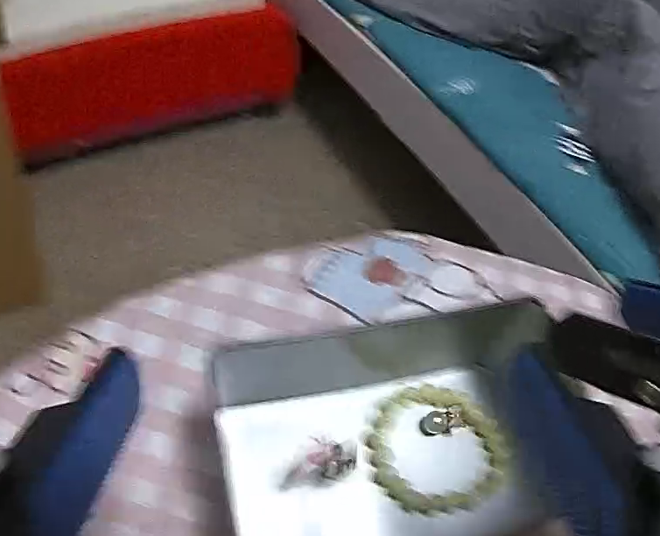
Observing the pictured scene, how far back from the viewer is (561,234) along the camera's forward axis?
80.8cm

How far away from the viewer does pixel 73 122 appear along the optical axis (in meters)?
1.157

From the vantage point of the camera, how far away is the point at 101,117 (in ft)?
3.921

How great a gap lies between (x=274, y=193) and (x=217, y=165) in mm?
177

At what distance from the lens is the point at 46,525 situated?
0.237 feet

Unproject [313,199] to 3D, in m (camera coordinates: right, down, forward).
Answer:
(-0.040, -0.171, 1.337)

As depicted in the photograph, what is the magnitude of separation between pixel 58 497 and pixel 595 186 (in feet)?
3.093

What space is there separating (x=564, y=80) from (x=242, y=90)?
0.816m

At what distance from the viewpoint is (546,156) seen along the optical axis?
35.09 inches

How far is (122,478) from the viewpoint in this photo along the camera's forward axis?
217 millimetres

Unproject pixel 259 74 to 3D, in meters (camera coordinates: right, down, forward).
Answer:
(-0.186, -0.508, 1.352)

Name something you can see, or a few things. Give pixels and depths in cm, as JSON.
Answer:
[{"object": "box", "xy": [373, 455], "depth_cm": 23.9}, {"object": "pink charm", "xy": [321, 460], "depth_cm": 23.5}, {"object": "small bead", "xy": [439, 422], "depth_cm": 25.0}]

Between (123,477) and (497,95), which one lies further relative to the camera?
(497,95)

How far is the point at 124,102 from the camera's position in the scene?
119.9 centimetres

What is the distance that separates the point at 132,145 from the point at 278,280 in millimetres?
1220

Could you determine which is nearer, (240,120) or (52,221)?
(52,221)

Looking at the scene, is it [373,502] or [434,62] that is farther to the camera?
[434,62]

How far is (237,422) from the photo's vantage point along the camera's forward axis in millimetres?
238
